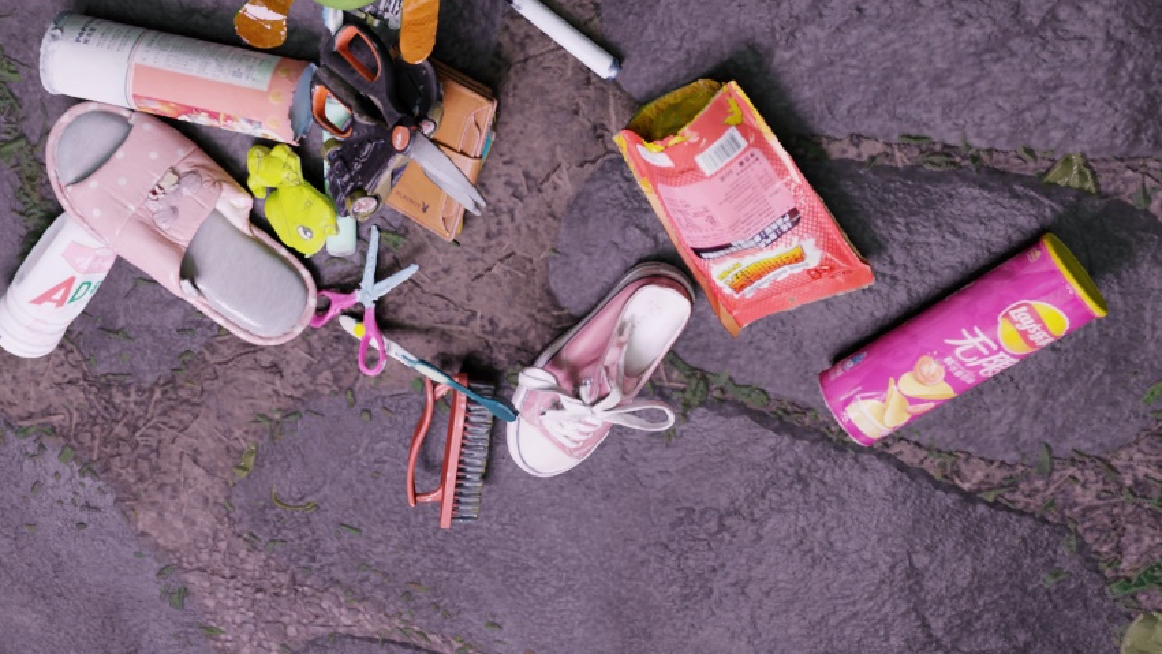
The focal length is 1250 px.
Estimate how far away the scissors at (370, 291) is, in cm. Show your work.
Opposite edges: (379, 233), (309, 322)
Actual size across the line of sight ≈ 9.9 cm
Apparent size = √((379 - 309)² + (322 - 233)²) = 113 px
Depth = focal length × actual size / apparent size = 1250 × 9.9 / 113 = 109.5 cm
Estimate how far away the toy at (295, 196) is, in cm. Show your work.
Opposite edges: (250, 147), (322, 249)
Actual size across the line of sight ≈ 10.6 cm
Apparent size = √((322 - 250)² + (249 - 147)²) = 125 px
Depth = focal length × actual size / apparent size = 1250 × 10.6 / 125 = 106.0 cm
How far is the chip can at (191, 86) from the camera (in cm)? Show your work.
Opposite edges: (39, 48), (309, 104)
Actual size across the line of sight ≈ 22.5 cm
Apparent size = √((309 - 39)² + (104 - 48)²) = 276 px
Depth = focal length × actual size / apparent size = 1250 × 22.5 / 276 = 101.9 cm
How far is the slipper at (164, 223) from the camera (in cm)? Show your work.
Opposite edges: (58, 117), (304, 329)
Actual size across the line of sight ≈ 27.6 cm
Apparent size = √((304 - 58)² + (329 - 117)²) = 325 px
Depth = focal length × actual size / apparent size = 1250 × 27.6 / 325 = 106.2 cm
